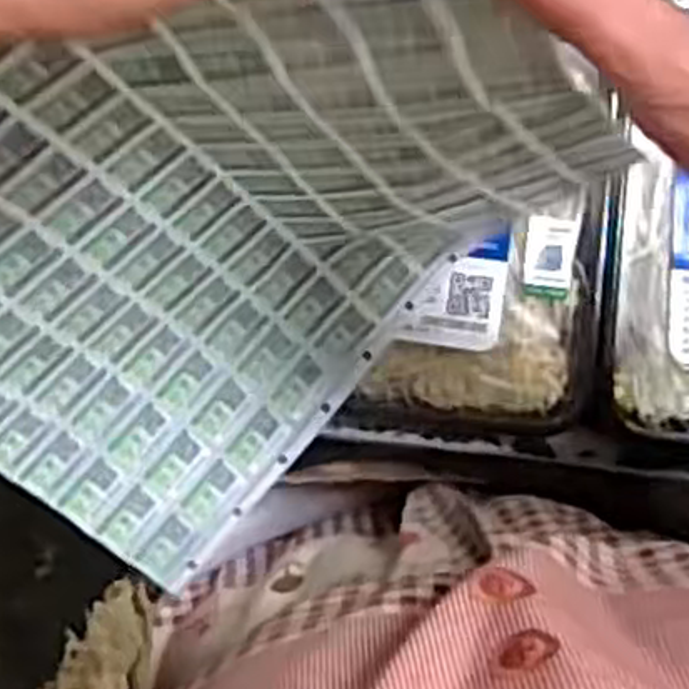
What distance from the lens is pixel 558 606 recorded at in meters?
0.300

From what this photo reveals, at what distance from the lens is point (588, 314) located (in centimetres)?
51.6

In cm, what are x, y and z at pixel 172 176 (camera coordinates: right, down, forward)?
(-6.1, -6.0, 41.5)

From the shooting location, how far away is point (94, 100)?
0.372 meters

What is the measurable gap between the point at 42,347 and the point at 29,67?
0.410 feet

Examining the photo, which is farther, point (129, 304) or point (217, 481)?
point (217, 481)

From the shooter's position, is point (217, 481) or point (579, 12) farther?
point (217, 481)

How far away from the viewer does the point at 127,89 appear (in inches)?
14.69

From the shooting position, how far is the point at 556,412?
1.692 feet

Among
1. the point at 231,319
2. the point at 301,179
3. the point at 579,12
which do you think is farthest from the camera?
the point at 231,319

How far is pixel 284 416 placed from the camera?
1.659 ft

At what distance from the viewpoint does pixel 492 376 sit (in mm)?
520

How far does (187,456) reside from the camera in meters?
0.492

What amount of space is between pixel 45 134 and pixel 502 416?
242 mm

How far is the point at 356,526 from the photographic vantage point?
1.837 feet

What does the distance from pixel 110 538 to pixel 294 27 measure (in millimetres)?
246

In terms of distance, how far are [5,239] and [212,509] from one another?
15.7cm

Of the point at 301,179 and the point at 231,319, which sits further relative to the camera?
the point at 231,319

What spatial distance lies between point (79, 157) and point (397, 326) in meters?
0.176

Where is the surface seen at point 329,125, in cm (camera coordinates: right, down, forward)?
(-0.5, -7.0, 37.3)

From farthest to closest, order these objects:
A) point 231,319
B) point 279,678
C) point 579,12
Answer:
1. point 231,319
2. point 279,678
3. point 579,12

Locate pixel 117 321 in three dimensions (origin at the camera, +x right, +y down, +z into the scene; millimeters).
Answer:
(-86, -9, 452)

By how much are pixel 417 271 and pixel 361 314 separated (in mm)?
31
